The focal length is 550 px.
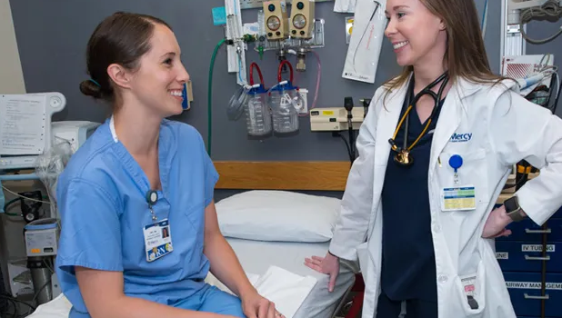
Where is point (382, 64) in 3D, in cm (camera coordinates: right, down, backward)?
(48, -44, -259)

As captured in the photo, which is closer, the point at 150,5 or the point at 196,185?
the point at 196,185

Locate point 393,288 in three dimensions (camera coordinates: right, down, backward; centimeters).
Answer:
(31, 36, -149)

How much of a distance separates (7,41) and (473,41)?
2.82m

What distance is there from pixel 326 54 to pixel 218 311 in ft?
5.14

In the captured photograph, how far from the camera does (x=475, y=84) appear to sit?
1.44 metres

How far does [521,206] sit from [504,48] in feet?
3.75

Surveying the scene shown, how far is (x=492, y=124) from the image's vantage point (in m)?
1.44

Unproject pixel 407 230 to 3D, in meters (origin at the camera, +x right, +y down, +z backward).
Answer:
(0.35, 0.20, -1.48)

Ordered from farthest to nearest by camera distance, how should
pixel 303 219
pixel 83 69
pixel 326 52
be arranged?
1. pixel 83 69
2. pixel 326 52
3. pixel 303 219

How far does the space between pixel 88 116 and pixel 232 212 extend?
1375 millimetres

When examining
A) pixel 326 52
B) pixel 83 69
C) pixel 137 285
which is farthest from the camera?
pixel 83 69

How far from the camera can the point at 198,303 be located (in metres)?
1.49

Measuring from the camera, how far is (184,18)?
294cm

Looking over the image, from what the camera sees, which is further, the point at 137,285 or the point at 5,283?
the point at 5,283

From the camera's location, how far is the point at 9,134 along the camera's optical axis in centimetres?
285

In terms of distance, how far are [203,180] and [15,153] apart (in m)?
1.65

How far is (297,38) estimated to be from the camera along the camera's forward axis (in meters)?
2.65

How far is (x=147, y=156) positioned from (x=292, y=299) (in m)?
0.64

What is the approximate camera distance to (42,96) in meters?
2.89

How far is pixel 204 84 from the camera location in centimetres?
297

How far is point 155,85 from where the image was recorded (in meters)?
1.43

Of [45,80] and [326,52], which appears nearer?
[326,52]
